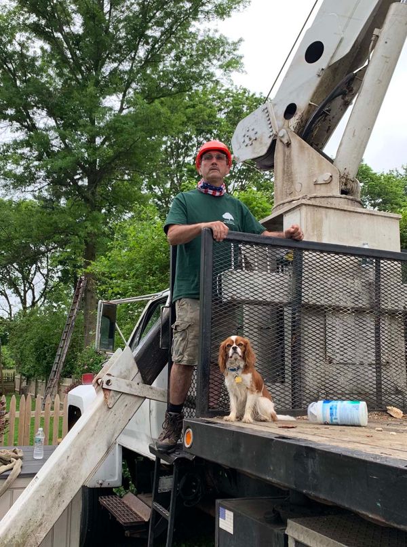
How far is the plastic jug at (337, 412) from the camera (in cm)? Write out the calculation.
Opposite edges: (307, 411), (367, 414)
True span ≈ 30.2 cm
Span in the image = √((367 − 307)² + (414 − 411)²) = 60 px
Focal length ≈ 530 px
Depth = focal length × true span / span in the image = 530 × 30.2 / 60 = 266.8 cm
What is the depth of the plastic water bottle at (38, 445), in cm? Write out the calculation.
Opposite edges: (40, 427), (38, 459)
True span ≈ 27.0 cm
Span in the image = √((40 − 38)² + (459 − 427)²) = 32 px
Depth = focal length × true span / span in the image = 530 × 27.0 / 32 = 447.2 cm
